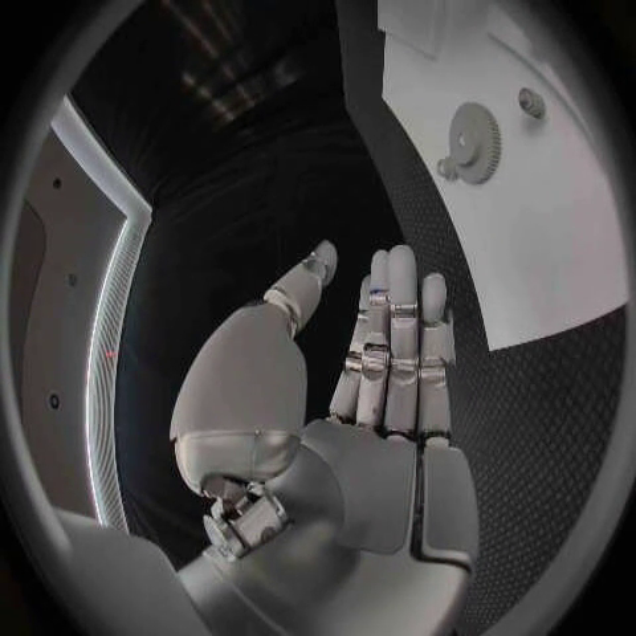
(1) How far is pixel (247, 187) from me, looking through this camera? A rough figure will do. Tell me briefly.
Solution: Somewhere near 1086 mm.
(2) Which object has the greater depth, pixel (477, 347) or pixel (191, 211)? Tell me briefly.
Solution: It's pixel (191, 211).
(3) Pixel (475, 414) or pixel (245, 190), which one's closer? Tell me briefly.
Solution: The nearer one is pixel (475, 414).
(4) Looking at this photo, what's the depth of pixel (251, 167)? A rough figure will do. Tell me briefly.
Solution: Depth: 1145 mm.
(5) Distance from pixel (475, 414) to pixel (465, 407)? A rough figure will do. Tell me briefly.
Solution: The distance is about 21 mm.
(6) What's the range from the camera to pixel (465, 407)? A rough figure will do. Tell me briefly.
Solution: About 188 mm from the camera.
